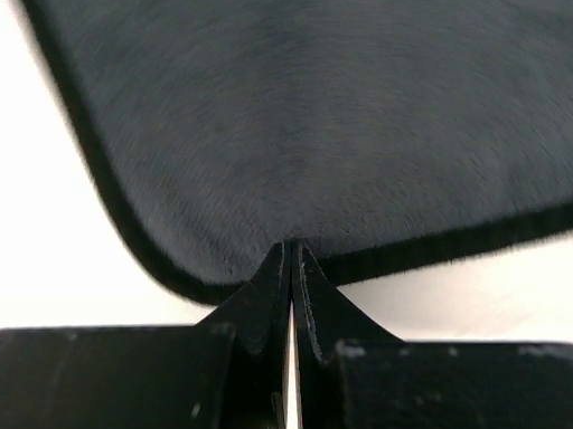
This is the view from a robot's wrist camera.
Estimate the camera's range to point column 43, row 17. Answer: 13 cm
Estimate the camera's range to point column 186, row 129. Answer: 14 cm
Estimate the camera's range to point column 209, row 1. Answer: 12 cm
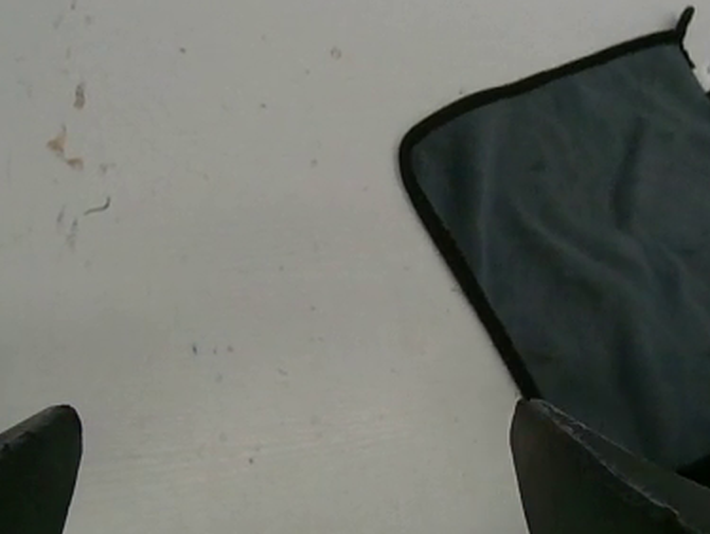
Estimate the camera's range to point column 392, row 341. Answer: 42 cm
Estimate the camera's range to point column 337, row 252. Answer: 42 cm
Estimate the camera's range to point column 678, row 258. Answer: 51 cm
